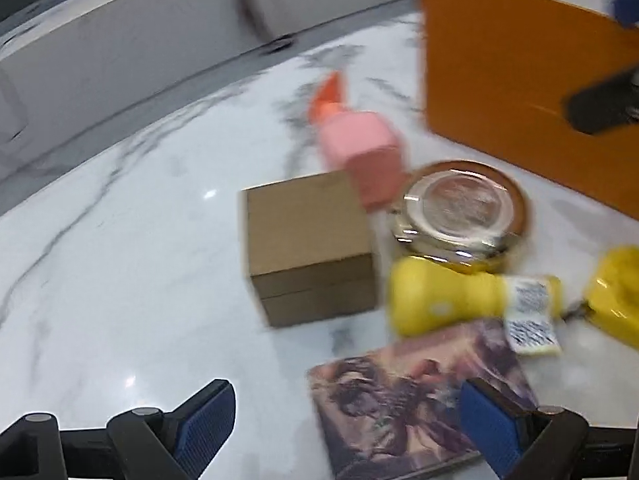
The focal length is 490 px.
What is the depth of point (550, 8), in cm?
21.1
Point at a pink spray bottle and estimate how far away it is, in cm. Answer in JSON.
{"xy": [362, 154], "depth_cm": 25.3}
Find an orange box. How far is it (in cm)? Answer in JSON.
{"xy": [521, 74], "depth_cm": 25.2}
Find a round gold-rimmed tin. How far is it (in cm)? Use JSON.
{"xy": [461, 213], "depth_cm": 24.0}
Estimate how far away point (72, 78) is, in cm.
103.5
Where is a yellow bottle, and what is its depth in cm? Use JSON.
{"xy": [467, 296], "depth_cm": 20.9}
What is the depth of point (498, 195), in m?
0.245
